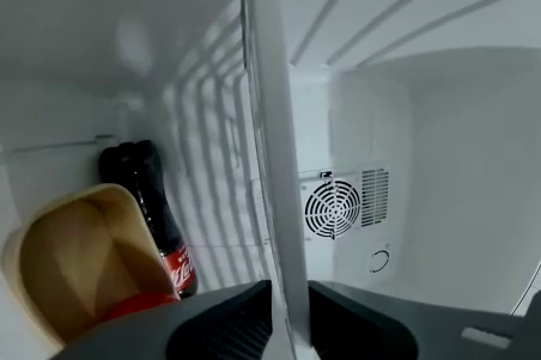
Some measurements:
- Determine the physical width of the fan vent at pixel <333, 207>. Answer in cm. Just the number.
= 8.0
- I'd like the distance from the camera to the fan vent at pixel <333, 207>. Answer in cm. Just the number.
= 23.7
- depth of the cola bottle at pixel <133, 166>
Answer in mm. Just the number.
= 135
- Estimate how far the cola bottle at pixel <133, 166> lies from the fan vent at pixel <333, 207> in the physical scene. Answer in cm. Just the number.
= 23.0
